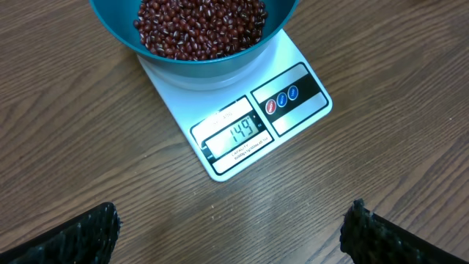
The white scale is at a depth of 25 cm.
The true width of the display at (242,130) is 2 cm.
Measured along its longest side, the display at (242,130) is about 5 cm.
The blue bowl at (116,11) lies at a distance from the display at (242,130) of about 15 cm.
